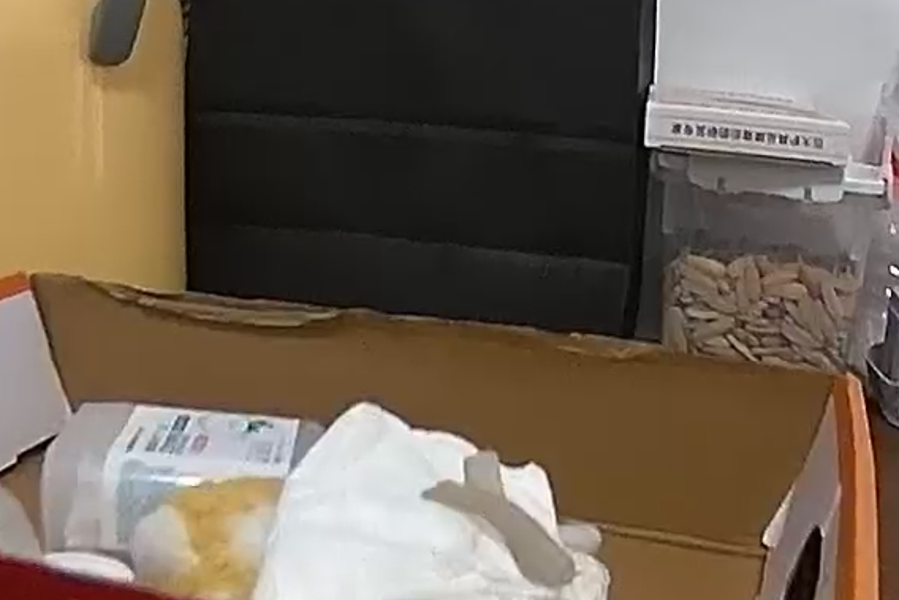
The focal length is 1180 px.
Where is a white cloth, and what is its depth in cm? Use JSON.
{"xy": [367, 554], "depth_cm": 25.4}
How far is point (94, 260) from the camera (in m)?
0.538
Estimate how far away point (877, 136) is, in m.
0.633
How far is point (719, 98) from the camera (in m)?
0.578
